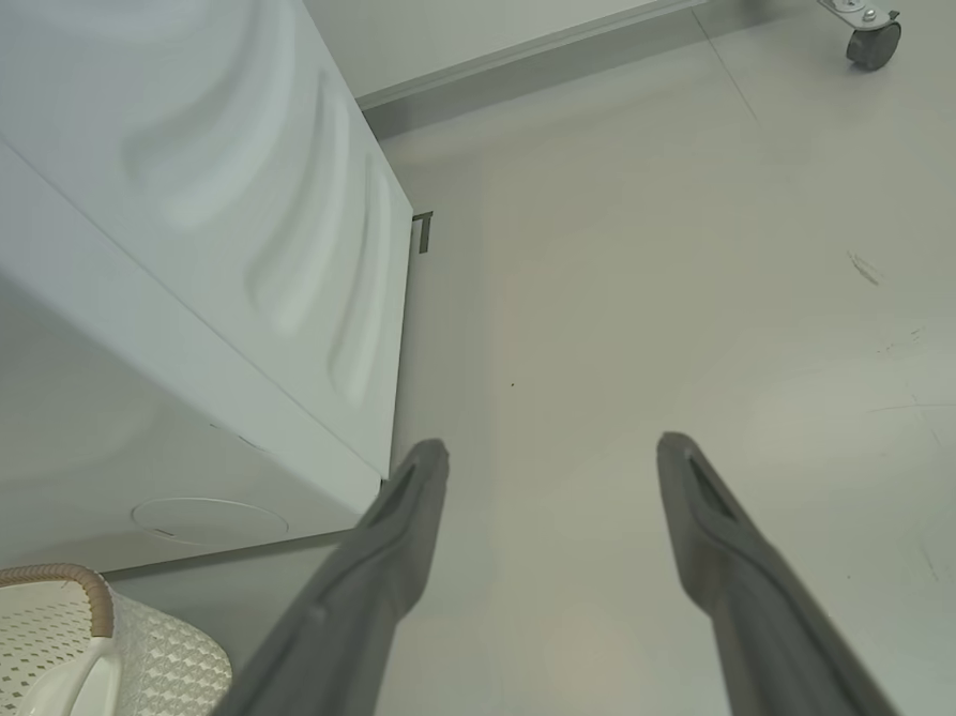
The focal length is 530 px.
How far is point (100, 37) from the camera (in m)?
0.27
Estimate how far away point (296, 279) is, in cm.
40.2
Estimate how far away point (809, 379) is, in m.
0.45
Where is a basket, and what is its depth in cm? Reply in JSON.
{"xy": [38, 675], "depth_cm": 41.6}
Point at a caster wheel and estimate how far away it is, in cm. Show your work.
Location: (870, 49)
Opposite edges: (846, 54), (897, 43)
Size in pixels = √((897 − 846)² + (54 − 43)²) = 52 px
Physical size ≈ 6.1 cm
Depth = focal length × physical size / size in pixels = 530 × 6.1 / 52 = 62.2 cm
